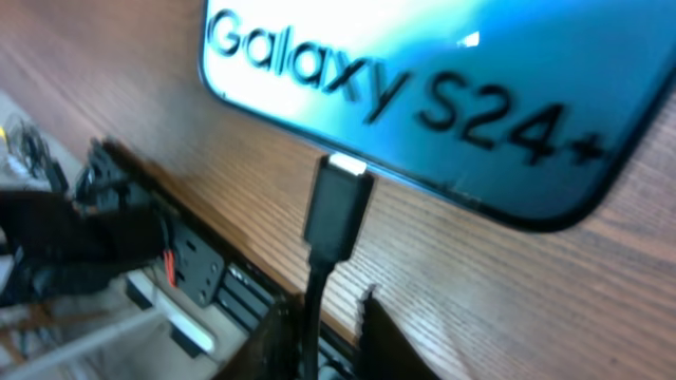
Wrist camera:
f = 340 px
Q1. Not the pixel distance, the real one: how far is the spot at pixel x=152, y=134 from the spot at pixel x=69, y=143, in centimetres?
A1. roughly 18.1 centimetres

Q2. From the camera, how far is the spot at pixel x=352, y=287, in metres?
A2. About 0.300 metres.

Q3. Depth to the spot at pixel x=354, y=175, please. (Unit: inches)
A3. 2.9 inches or so.

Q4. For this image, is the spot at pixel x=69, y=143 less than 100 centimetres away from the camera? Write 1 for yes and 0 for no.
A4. 1

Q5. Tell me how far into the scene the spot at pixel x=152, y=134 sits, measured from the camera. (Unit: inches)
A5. Estimated at 15.5 inches.

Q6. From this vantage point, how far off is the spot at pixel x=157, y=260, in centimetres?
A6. That's 35.2 centimetres.

